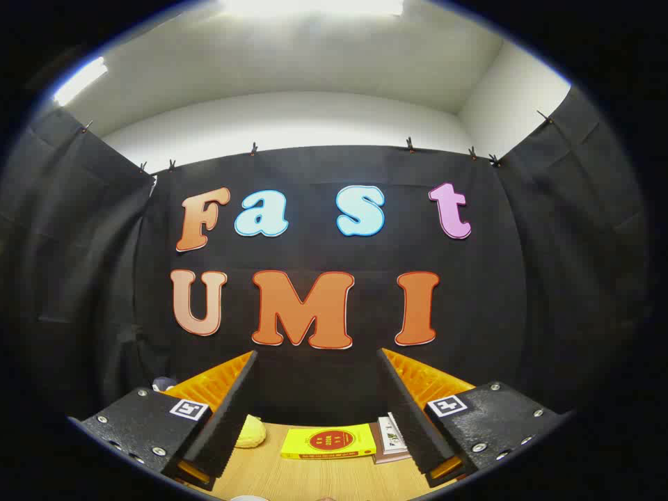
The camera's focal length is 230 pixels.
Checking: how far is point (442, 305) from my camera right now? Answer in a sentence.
The distance from the camera to point (442, 305) comes out to 29.6in.

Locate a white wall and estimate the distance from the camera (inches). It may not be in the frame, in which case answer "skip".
(281, 118), 55.5in

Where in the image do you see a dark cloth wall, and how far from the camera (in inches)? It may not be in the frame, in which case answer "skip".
(317, 382), 26.1in

